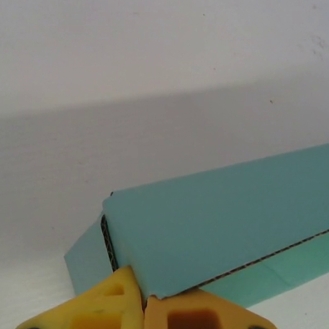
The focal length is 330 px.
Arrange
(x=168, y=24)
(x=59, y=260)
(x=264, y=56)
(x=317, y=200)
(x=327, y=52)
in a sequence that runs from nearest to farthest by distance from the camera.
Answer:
1. (x=317, y=200)
2. (x=59, y=260)
3. (x=168, y=24)
4. (x=264, y=56)
5. (x=327, y=52)

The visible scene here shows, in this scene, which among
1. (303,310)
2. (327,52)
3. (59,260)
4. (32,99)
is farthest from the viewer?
(327,52)

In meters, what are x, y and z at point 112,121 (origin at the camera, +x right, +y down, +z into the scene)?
(-0.034, -0.028, 0.210)

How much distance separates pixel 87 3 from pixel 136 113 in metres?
0.088

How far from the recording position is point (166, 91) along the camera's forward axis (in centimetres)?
23.2

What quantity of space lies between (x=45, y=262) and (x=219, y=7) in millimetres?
238

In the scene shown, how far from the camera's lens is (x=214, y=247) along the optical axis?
8.4 centimetres

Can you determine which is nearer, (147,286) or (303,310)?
(147,286)

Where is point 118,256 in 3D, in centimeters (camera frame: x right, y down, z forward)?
(-1.3, 2.6, 9.0)

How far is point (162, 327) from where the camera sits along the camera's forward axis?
0.207 ft

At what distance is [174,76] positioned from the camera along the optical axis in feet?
0.783

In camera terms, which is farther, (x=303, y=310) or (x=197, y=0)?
(x=197, y=0)

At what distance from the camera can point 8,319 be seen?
0.156 m

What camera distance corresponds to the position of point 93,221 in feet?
0.614

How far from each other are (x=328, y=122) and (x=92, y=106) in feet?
0.647

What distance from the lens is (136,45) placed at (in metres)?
0.234

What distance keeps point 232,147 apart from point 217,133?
1.5 cm

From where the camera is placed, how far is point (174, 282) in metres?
0.076

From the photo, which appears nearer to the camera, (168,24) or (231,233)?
(231,233)

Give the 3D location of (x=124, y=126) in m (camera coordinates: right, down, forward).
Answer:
(-0.026, -0.025, 0.212)

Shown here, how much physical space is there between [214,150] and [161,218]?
6.00 inches

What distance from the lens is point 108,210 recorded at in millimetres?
87

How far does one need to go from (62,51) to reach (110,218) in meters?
0.162
